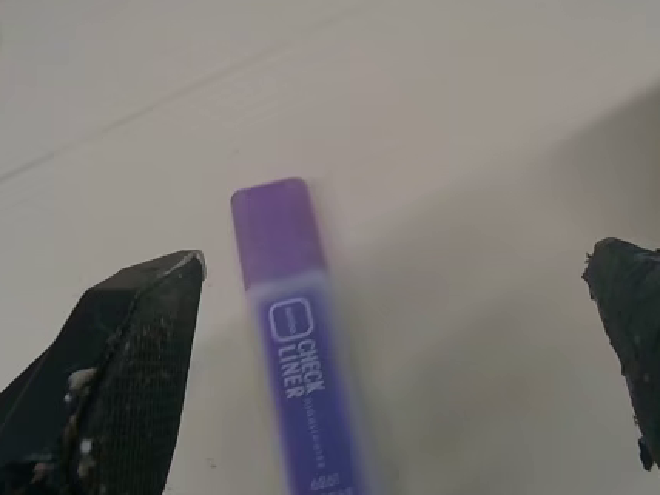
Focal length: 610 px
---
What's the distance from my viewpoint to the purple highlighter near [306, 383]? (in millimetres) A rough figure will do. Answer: Its depth is about 175mm.
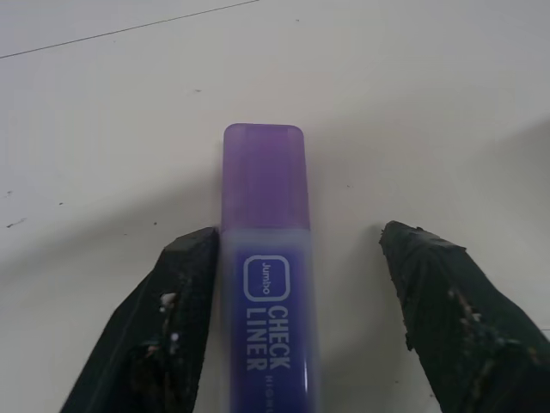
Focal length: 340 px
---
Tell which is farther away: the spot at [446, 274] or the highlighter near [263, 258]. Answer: the highlighter near [263, 258]
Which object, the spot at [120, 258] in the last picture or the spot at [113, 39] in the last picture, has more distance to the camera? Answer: I'd go with the spot at [113, 39] in the last picture.
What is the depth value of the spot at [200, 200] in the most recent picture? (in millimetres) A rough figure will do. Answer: Roughly 113mm.
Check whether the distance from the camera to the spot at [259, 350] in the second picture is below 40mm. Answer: nope
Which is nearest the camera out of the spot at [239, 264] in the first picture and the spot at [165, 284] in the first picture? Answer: Should be the spot at [165, 284] in the first picture.
